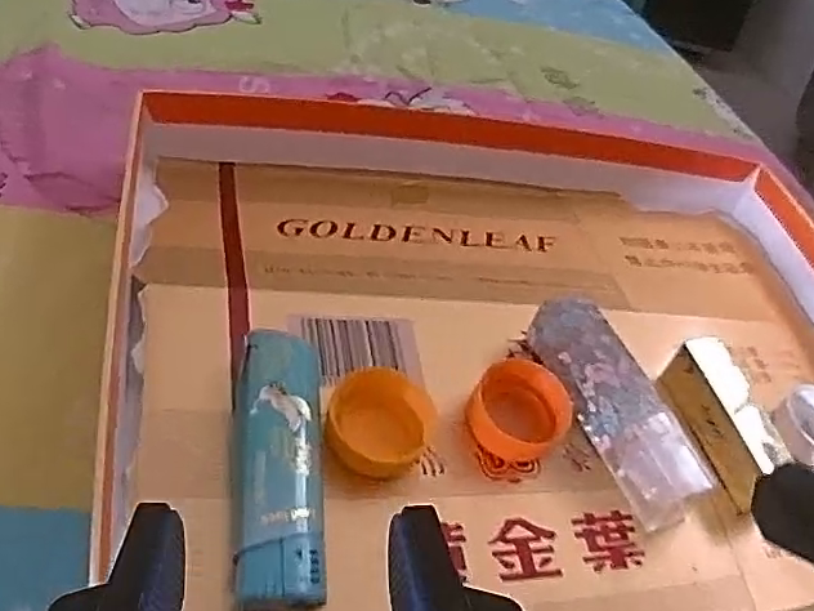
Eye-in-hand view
A vertical line starts at the photo's centre and slides sideways. To cross the teal lighter before reaching a side edge, which way should it slide, right or left?
=> Left.
If this image were split down the middle into two tiles, which tile would hold the teal lighter, right or left?
=> Left.
